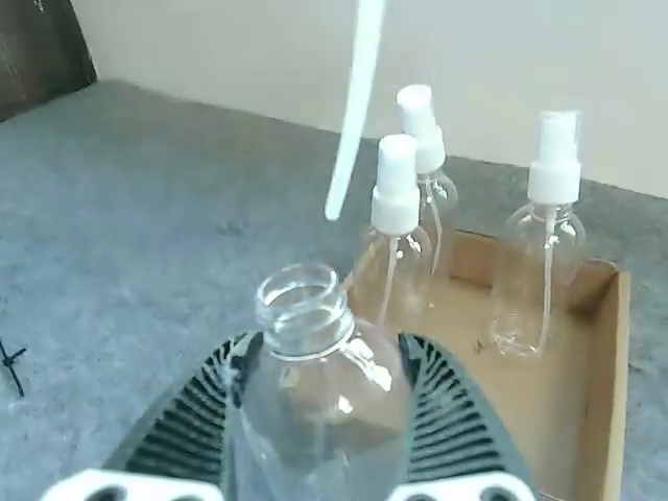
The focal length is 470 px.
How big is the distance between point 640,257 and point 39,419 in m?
0.415

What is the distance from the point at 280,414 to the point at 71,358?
252mm

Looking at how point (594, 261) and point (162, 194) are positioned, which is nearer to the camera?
point (594, 261)

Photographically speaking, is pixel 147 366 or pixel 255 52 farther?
pixel 255 52

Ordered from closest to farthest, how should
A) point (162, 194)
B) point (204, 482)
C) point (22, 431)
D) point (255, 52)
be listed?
point (204, 482), point (22, 431), point (162, 194), point (255, 52)

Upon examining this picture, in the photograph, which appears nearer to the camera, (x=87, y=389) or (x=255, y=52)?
(x=87, y=389)

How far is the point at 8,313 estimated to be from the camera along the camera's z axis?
1.103 feet

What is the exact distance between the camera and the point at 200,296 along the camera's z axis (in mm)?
340

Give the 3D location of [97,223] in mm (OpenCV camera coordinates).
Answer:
(-219, -24, 417)

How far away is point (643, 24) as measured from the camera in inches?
13.77

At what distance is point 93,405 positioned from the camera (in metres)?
0.275

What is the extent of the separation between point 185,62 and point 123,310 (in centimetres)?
38.8

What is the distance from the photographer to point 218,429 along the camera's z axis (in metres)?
0.090

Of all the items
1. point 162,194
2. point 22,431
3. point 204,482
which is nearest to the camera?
point 204,482

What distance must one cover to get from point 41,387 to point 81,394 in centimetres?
2.8

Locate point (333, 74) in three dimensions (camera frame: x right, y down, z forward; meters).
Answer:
(-0.013, -0.188, 0.502)

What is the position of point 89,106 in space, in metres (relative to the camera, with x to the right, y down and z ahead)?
(-0.338, -0.190, 0.621)

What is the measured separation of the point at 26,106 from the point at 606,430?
75.5 cm

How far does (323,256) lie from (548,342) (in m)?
0.171

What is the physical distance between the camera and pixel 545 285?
9.83 inches

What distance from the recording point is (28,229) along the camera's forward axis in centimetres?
41.5

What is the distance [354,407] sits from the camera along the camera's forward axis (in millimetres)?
111

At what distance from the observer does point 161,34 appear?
0.591 m
